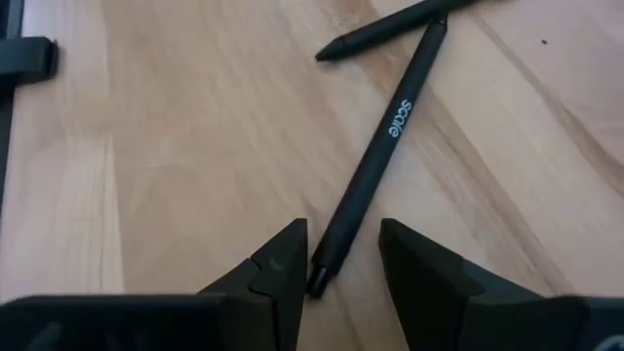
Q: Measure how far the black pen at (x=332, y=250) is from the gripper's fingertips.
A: 0.8 cm
